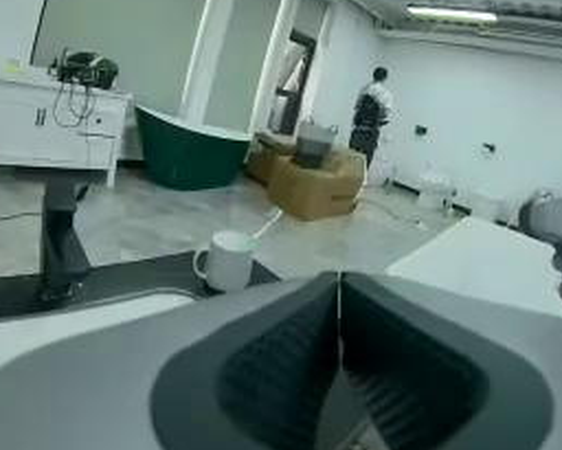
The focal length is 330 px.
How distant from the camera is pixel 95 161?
2.471m

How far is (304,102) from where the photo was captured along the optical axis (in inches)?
173.81

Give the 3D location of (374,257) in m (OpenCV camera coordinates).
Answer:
(0.740, 0.286, 2.700)

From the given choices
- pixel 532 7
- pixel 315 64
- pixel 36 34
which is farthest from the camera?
pixel 315 64

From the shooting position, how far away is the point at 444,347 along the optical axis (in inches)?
2.81

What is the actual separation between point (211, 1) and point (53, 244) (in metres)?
3.427

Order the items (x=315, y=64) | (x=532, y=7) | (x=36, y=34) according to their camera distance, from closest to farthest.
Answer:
(x=36, y=34)
(x=532, y=7)
(x=315, y=64)

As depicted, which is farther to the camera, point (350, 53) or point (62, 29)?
point (350, 53)

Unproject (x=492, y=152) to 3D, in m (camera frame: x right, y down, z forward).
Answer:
(2.864, -0.833, 3.902)

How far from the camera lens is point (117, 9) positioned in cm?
245.5

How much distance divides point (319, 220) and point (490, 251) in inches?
67.84

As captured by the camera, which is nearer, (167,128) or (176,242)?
(176,242)

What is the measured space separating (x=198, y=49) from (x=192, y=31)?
19.8 cm

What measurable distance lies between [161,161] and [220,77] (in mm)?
1268

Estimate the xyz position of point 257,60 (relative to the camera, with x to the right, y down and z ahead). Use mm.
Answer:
(-325, -1939, 3659)

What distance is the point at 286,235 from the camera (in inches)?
106.36

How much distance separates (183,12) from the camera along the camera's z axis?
2.839 m

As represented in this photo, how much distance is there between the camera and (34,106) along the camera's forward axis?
78.49 inches

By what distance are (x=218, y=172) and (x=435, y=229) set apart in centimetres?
246.0

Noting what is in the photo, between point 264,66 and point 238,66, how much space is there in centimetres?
38.9

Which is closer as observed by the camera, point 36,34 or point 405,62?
point 36,34

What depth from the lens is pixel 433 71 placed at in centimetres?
417.4

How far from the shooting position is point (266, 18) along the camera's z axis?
343.0 centimetres
